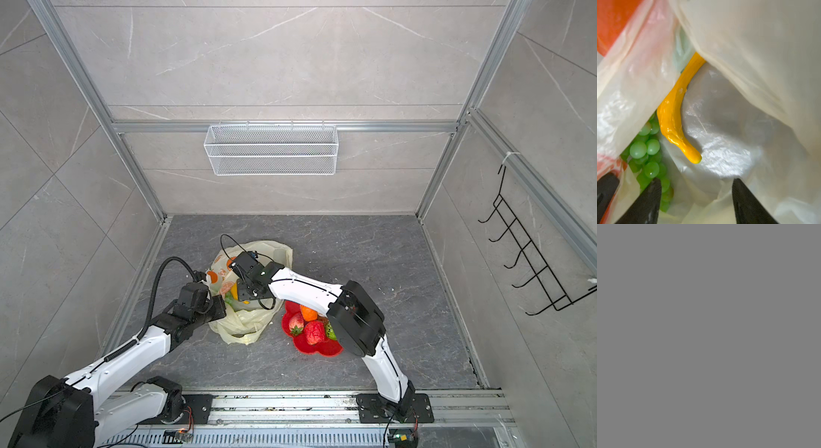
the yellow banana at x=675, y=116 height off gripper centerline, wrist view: Up: 1.1 cm.
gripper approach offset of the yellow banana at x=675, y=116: 8.0 cm.
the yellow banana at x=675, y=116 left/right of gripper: Left.
